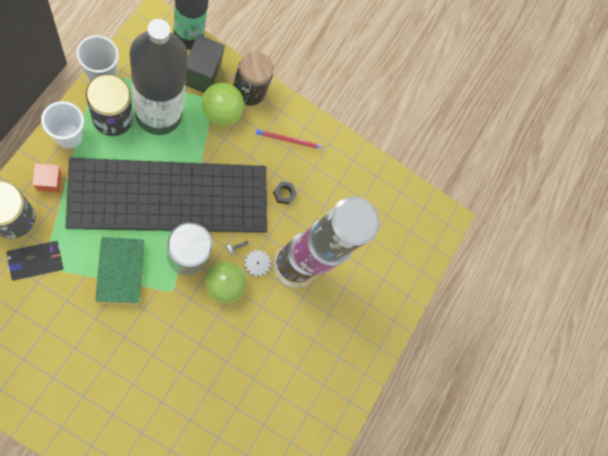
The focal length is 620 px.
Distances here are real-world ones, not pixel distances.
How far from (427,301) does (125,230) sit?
589 millimetres

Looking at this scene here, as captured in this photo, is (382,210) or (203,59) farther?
(382,210)

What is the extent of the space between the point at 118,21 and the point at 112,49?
94.1cm

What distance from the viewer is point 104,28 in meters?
1.938

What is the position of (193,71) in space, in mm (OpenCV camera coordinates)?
(-203, -286, 1141)

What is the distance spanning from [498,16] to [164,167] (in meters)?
1.636

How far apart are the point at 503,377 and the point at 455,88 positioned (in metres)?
0.988

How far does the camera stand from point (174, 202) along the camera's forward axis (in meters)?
1.136

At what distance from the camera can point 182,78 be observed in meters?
0.991

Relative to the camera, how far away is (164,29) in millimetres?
889

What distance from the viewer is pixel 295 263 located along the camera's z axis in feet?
3.383

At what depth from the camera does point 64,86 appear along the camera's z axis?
6.134 feet

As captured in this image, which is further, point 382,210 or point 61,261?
point 382,210

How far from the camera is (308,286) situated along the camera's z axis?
46.35 inches

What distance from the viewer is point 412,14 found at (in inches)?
86.72

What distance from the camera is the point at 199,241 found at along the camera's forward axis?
3.405 feet

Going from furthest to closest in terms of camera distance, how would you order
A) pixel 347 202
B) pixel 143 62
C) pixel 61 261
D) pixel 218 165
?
1. pixel 218 165
2. pixel 61 261
3. pixel 143 62
4. pixel 347 202

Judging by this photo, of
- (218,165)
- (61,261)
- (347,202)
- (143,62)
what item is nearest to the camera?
(347,202)

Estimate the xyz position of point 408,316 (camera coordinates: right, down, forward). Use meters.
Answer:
(0.202, 0.172, 1.209)

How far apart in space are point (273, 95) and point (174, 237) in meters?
0.385

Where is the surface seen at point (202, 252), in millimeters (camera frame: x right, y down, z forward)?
(-168, 40, 1035)

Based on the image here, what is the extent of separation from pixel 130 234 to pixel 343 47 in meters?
1.252
